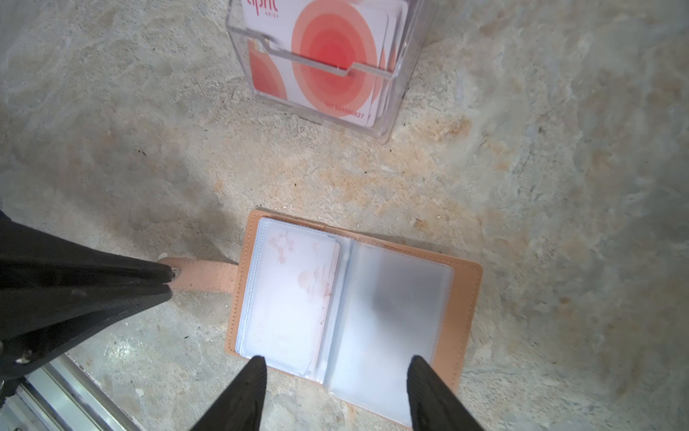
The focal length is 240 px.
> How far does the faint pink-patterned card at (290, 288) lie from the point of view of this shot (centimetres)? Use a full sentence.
In camera coordinates, the faint pink-patterned card at (290, 288) has a depth of 17.3cm.
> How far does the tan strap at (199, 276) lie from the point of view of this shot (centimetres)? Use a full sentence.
In camera coordinates, the tan strap at (199, 276) has a depth of 19.2cm.
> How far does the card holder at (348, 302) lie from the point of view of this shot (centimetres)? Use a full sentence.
In camera coordinates, the card holder at (348, 302) has a depth of 16.6cm.
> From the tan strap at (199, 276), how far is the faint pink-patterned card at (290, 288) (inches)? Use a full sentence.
Going straight from the tan strap at (199, 276) to the faint pink-patterned card at (290, 288) covers 3.1in.
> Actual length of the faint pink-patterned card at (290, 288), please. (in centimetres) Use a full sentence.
Physically, the faint pink-patterned card at (290, 288) is about 9.6cm in length.
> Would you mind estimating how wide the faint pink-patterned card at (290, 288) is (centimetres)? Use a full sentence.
For the faint pink-patterned card at (290, 288), the width is 6.2cm.
